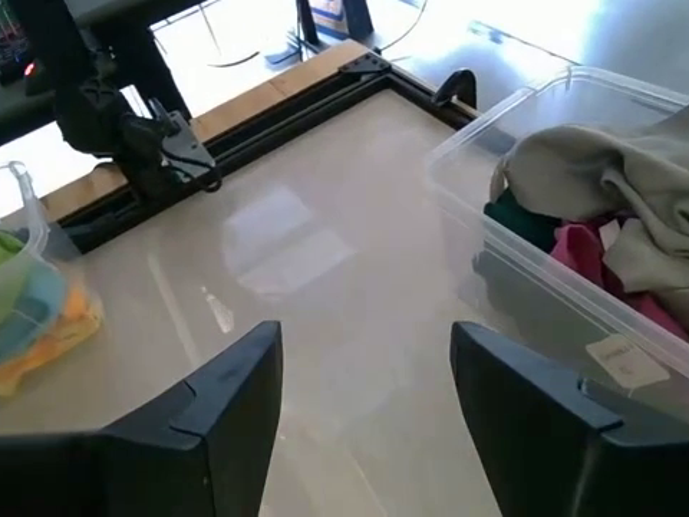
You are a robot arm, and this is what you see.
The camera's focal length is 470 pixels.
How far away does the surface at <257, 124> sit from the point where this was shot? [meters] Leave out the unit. 0.696
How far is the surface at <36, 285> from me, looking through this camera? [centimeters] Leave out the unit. 43.6
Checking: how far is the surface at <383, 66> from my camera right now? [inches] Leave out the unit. 28.0
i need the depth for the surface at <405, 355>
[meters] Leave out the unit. 0.423
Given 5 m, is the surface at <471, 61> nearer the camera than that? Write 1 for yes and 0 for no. 1
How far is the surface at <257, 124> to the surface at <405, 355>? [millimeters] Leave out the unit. 439
